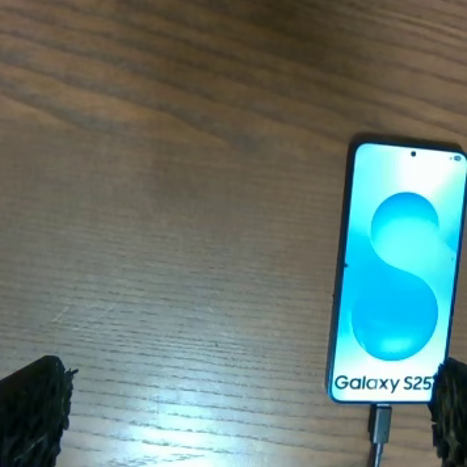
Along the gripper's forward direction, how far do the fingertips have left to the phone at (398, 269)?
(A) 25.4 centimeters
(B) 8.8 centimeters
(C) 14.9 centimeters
C
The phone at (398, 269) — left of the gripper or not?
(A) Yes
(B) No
B
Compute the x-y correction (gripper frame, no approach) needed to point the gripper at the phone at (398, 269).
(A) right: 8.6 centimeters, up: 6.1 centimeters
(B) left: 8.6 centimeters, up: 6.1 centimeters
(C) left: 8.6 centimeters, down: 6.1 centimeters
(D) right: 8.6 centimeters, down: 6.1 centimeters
D
